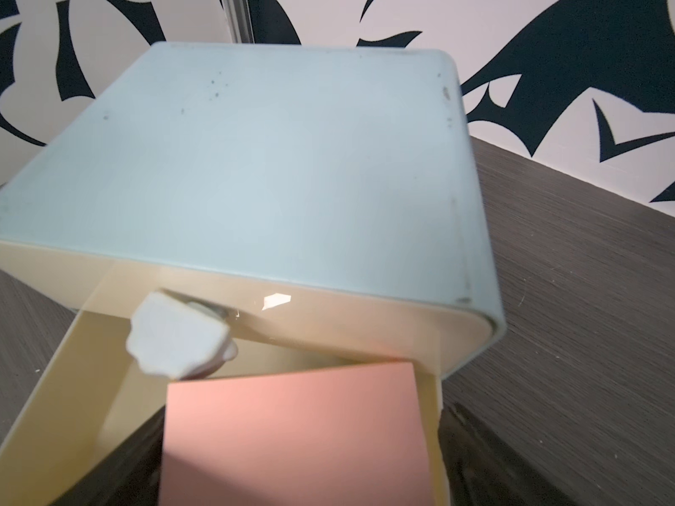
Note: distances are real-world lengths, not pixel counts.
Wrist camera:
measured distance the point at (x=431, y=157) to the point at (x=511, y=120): 36.2 centimeters
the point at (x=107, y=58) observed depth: 39.4 centimeters
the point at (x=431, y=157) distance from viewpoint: 9.9 centimeters
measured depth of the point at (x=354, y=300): 7.1 centimeters
